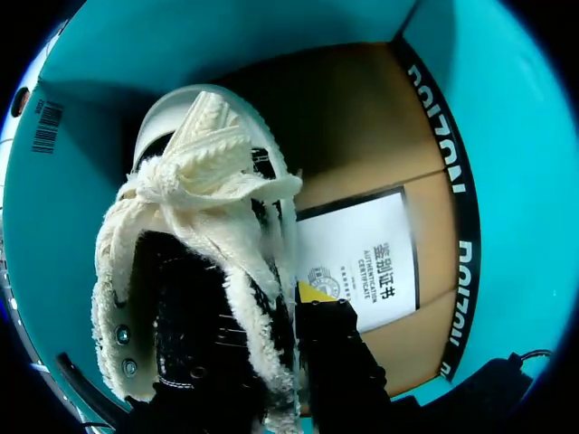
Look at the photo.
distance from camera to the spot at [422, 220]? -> 124 millimeters
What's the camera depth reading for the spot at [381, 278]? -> 131 millimeters
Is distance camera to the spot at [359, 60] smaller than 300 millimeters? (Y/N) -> Y
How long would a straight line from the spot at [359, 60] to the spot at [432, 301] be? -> 229 millimeters
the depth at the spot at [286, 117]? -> 134 millimeters
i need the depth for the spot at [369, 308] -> 132 millimeters
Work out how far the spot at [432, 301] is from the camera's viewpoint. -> 122 millimeters
